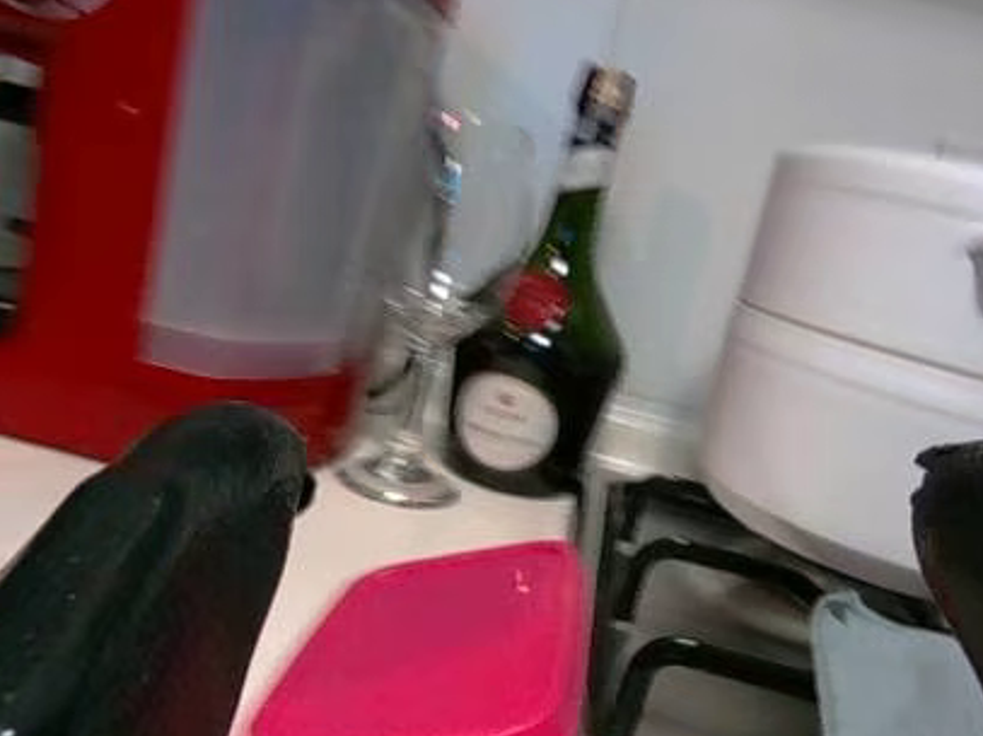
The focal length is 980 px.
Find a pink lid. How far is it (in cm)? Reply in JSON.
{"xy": [438, 676], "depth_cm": 19.4}
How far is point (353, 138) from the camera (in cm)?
47.2
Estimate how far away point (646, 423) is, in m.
0.646
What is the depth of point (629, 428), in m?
0.640
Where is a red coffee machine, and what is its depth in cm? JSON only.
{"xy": [230, 15], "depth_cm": 42.5}
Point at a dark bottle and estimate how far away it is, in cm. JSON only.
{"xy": [534, 375], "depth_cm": 53.3}
